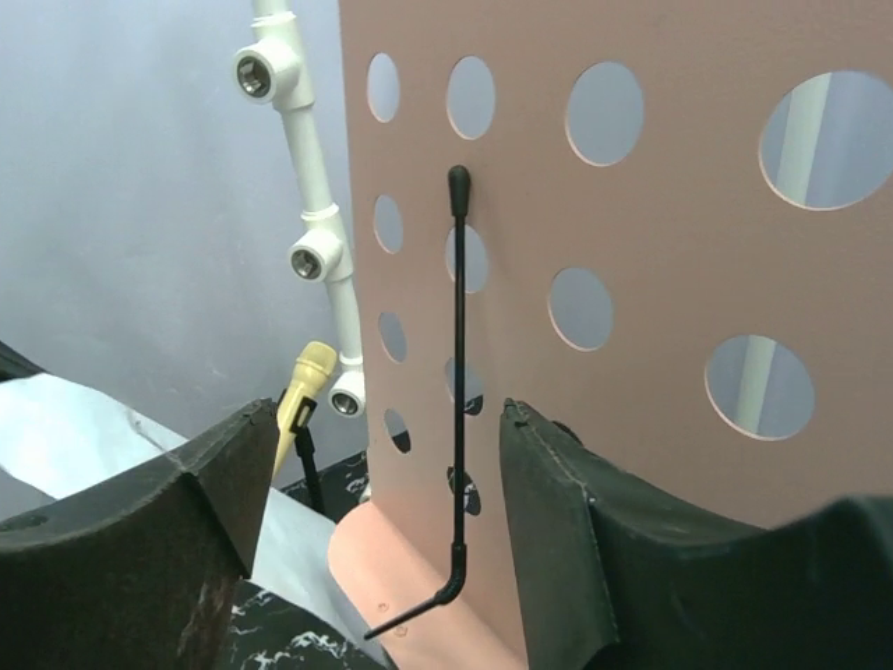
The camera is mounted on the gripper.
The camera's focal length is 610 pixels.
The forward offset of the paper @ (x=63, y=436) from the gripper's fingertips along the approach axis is 10 cm.
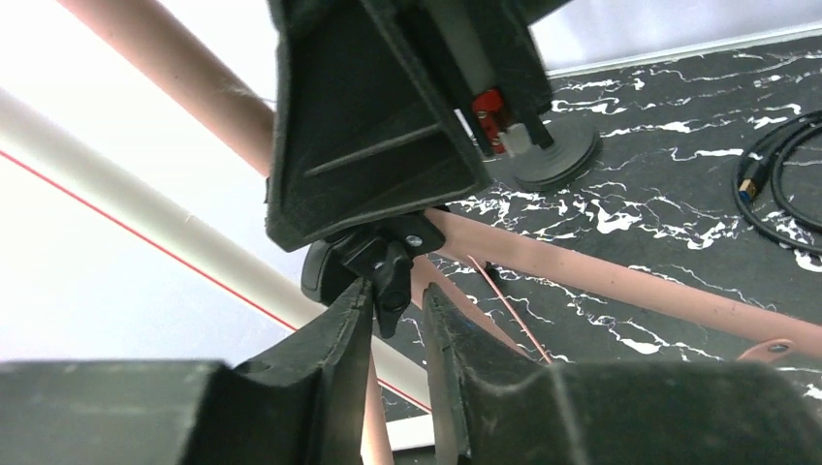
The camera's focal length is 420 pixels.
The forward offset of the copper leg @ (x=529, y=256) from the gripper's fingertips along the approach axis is 1 cm.
